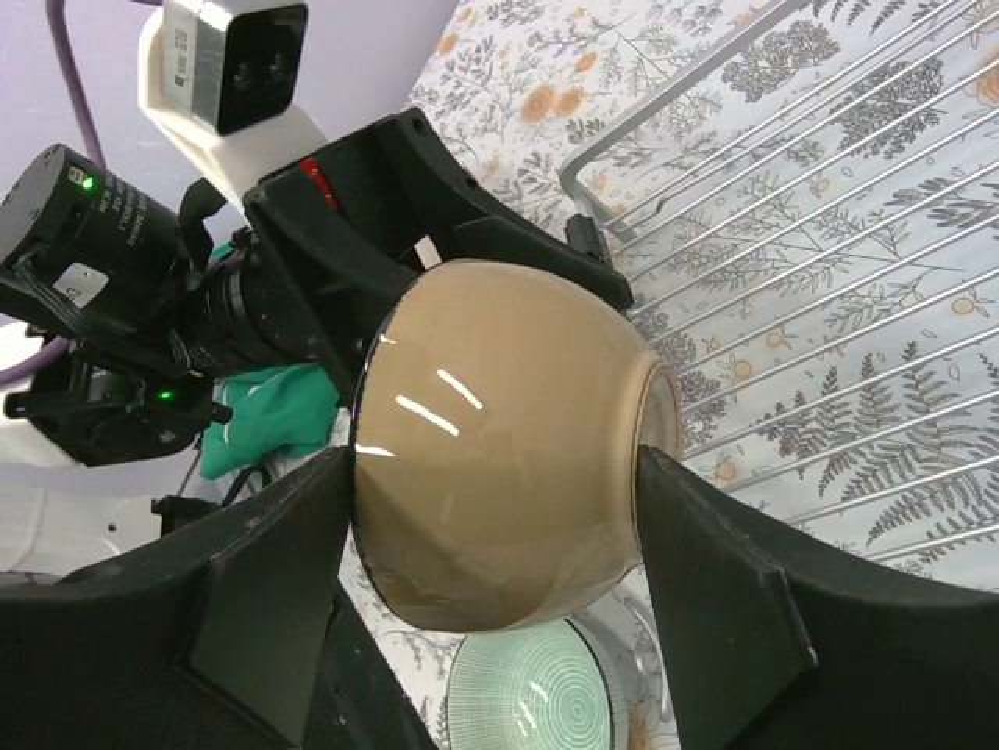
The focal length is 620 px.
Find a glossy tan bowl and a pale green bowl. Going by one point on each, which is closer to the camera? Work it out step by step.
Glossy tan bowl: pixel (511, 397), depth ≈ 13.7 cm
Pale green bowl: pixel (533, 688), depth ≈ 36.0 cm
Depths: 13.7 < 36.0
Answer: glossy tan bowl
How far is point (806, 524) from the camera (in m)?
0.31
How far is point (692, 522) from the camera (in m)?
0.11
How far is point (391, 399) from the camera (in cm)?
14.0
